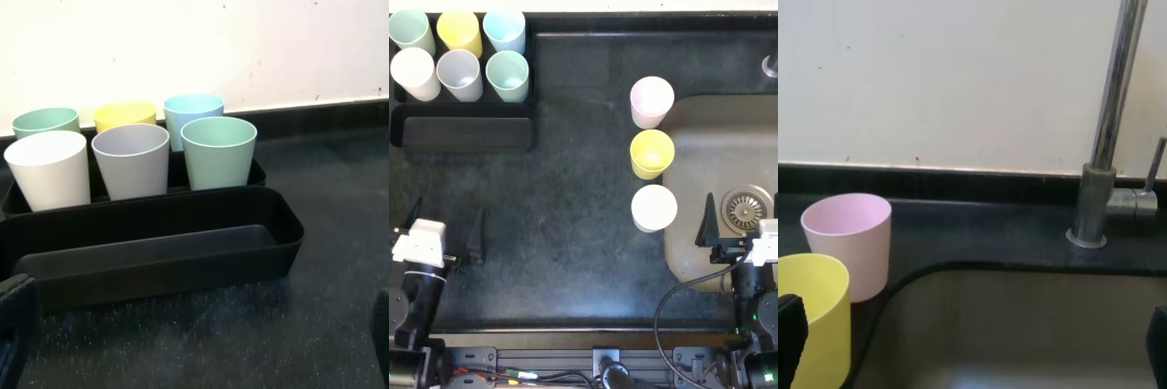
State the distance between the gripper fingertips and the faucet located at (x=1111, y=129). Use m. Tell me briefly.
Roughly 0.318m.
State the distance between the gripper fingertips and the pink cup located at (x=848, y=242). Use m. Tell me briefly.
Roughly 0.217m.
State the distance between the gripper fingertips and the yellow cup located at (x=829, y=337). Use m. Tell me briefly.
Roughly 0.160m.
